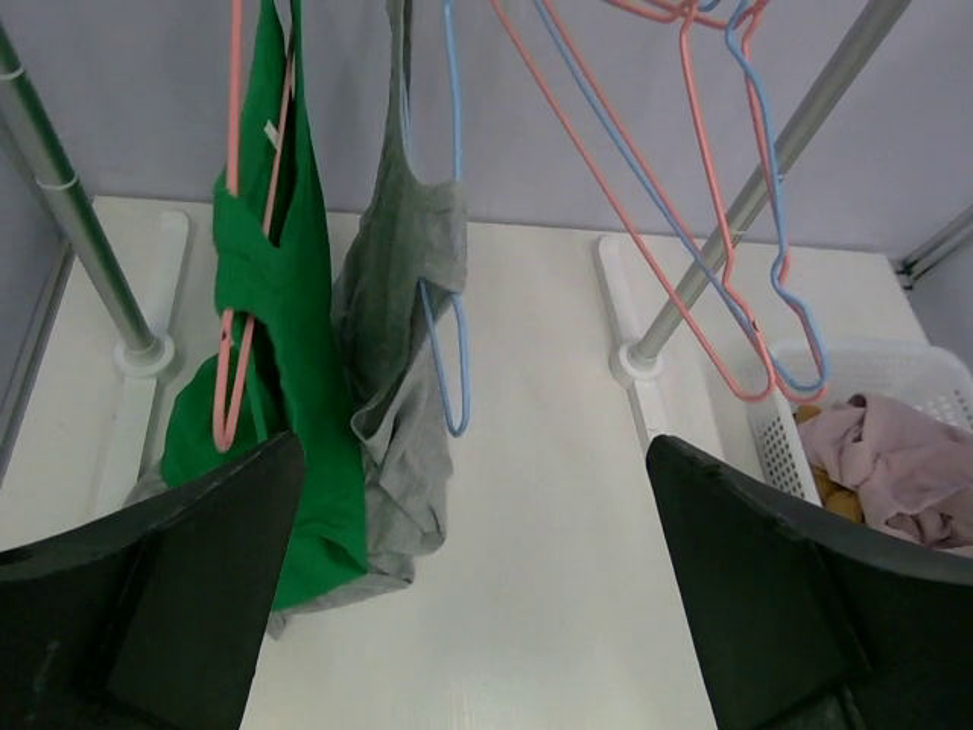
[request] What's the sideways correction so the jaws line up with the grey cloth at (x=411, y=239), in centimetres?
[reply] left: 4.5
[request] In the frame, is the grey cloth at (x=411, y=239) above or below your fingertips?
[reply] Above.
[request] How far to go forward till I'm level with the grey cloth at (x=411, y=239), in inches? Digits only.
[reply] 8.0
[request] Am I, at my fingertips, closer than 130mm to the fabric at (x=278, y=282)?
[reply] No.
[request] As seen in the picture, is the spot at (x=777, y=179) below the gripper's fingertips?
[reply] No.
